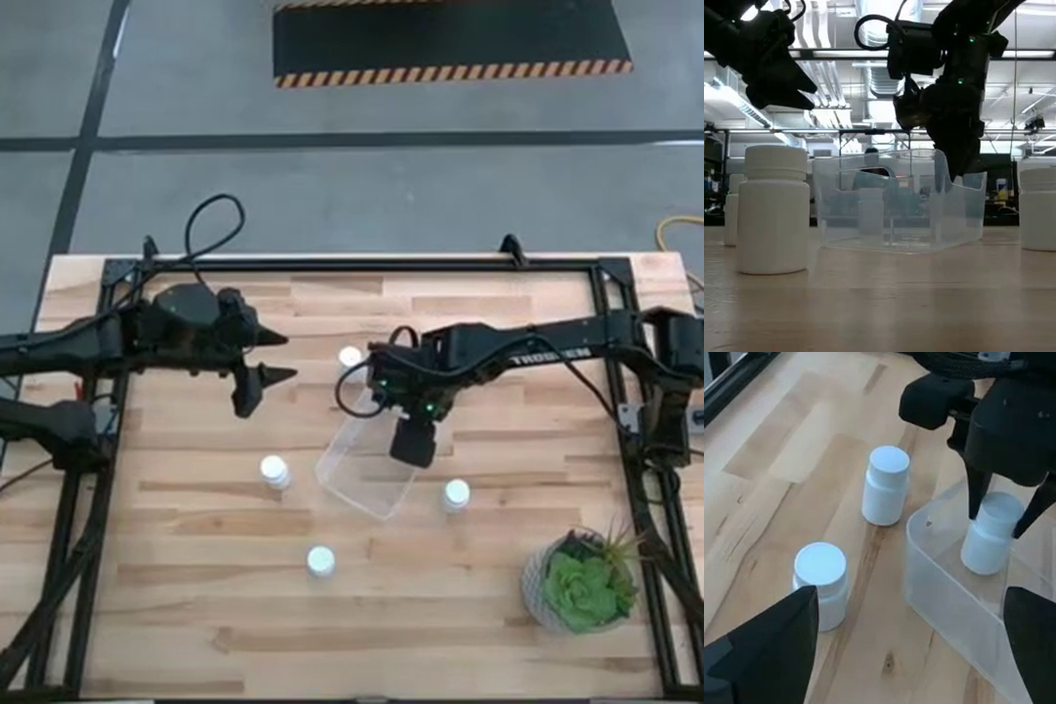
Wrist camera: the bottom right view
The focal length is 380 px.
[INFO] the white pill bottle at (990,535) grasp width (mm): 40
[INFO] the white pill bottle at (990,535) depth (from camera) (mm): 340
